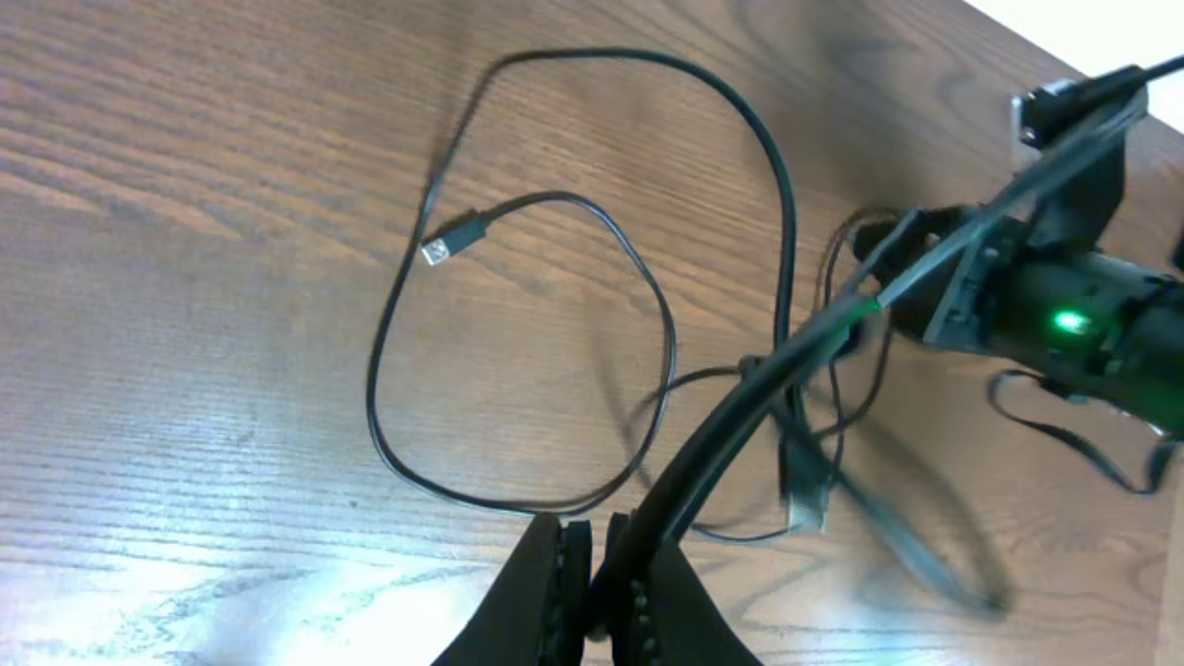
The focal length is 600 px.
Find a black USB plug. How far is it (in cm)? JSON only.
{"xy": [463, 230], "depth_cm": 37.4}
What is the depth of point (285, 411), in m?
0.340
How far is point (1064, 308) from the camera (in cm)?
25.4
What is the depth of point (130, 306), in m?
0.307
